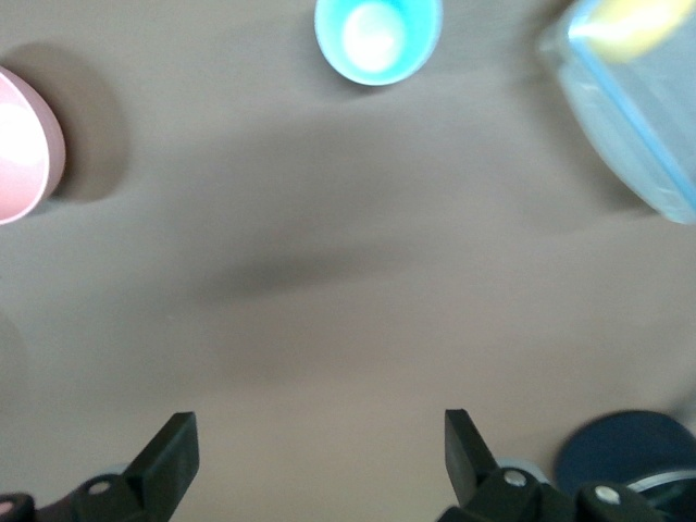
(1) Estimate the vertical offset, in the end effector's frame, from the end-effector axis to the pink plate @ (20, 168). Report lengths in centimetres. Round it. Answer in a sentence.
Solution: You'd move 12 cm up.
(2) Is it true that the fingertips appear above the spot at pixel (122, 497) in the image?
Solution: Yes.
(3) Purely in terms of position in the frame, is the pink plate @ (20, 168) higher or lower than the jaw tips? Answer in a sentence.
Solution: In the frame, the pink plate @ (20, 168) appears higher than the jaw tips.
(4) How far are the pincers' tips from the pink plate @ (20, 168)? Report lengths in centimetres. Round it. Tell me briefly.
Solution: About 39 cm from the pink plate @ (20, 168).
